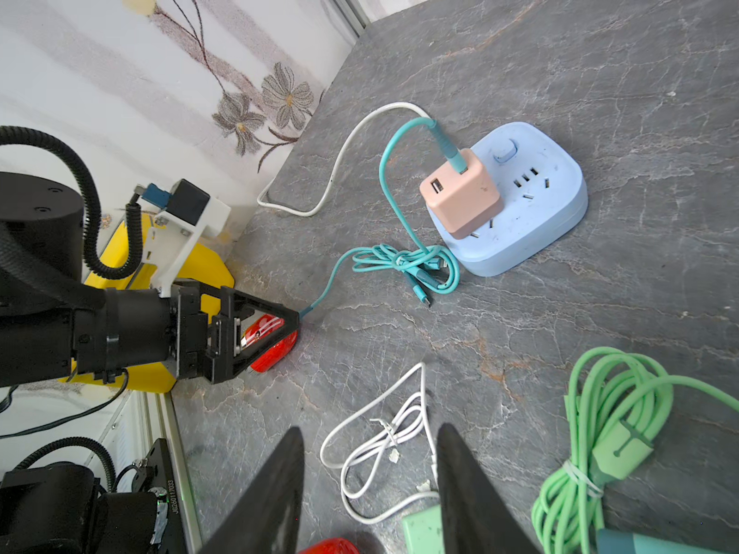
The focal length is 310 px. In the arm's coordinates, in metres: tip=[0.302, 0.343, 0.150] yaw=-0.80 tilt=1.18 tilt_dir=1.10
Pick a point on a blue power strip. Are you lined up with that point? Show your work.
Blue power strip: pixel (547, 211)
Spot straight below the gripper: (510, 473)
Offset right in the picture ≈ 0.067 m
Offset up in the picture ≈ 0.130 m
Picture right, in the arm's axes = (cos(yaw), sin(yaw)) = (cos(-0.80), sin(-0.80)) = (0.697, -0.717)
Picture up, in the arm's axes = (-sin(yaw), cos(yaw)) = (0.717, 0.697)
Move = offset right × picture right + offset up × picture up = 0.067 × (0.697, -0.717) + 0.130 × (0.717, 0.697) = (0.140, 0.043) m
Target = tip + move = (0.302, 0.343) + (0.140, 0.043) = (0.442, 0.386) m
Distance to move = √(0.140² + 0.043²) = 0.146 m
Lined up (within 0.02 m)? 0.146 ≥ 0.02, so no
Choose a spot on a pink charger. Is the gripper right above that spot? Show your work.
Pink charger: pixel (460, 196)
Spot straight below the gripper: (510, 473)
Offset right in the picture ≈ 0.027 m, after correcting for the viewing angle (in raw pixels, the point is left of the landing spot)
Offset up in the picture ≈ 0.135 m
Picture right, in the arm's axes = (cos(yaw), sin(yaw)) = (cos(-0.80), sin(-0.80)) = (0.697, -0.717)
Picture up, in the arm's axes = (-sin(yaw), cos(yaw)) = (0.717, 0.697)
Move = offset right × picture right + offset up × picture up = 0.027 × (0.697, -0.717) + 0.135 × (0.717, 0.697) = (0.116, 0.075) m
Target = tip + move = (0.302, 0.343) + (0.116, 0.075) = (0.418, 0.418) m
Distance to move = √(0.116² + 0.075²) = 0.138 m
Lined up (within 0.02 m)? 0.138 ≥ 0.02, so no
